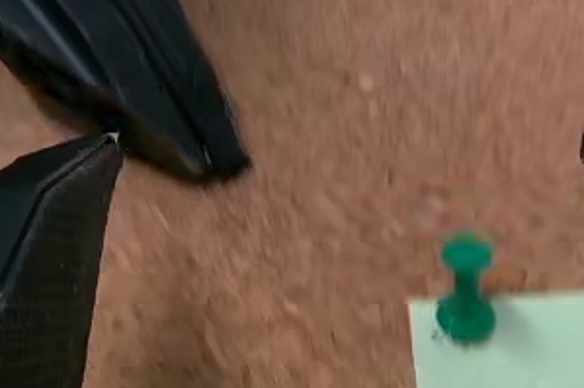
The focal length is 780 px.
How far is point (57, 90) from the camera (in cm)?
13.4
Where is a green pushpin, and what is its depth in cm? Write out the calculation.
Position in the image: (467, 318)
Opposite edges: (465, 232), (465, 344)
Apparent span = 344 - 232 = 112 px
Actual span: about 1.6 cm
Depth = focal length * actual span / apparent span = 780 * 1.6 / 112 = 11.1 cm
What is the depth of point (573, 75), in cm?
14.0
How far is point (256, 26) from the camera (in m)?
0.163
